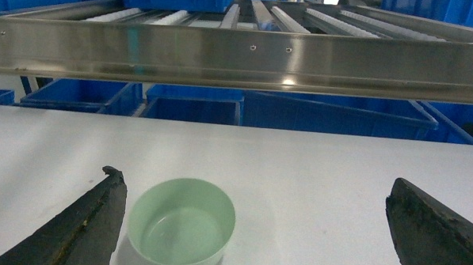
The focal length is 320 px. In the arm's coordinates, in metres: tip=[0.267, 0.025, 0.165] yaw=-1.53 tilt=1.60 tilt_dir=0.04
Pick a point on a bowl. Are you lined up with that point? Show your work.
Bowl: at (181, 227)
Spot straight below the gripper: below the image
Gap right in the image ≈ -0.064 m
Gap up in the image ≈ 0.196 m
Image right, in the arm's axes = (cos(yaw), sin(yaw)) = (cos(-1.53), sin(-1.53)) = (0.041, -0.999)
Image up, in the arm's axes = (-sin(yaw), cos(yaw)) = (0.999, 0.041)
Move = gap right · image right + gap up · image up = -0.064 · (0.041, -0.999) + 0.196 · (0.999, 0.041) = (0.193, 0.072) m
Target = tip + move = (0.267, 0.025) + (0.193, 0.072) = (0.460, 0.097) m
Length of the move = √(0.193² + 0.072²) = 0.206 m
Lined up (within 0.02 m)? 0.206 ≥ 0.02, so no
